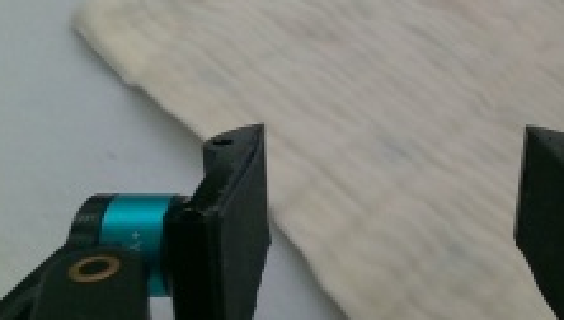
The spot at (461, 161) sits 7.9 inches from the camera.
The spot at (184, 69) sits 8.9 inches from the camera.
The spot at (346, 283) sits 6.8 inches from the camera.
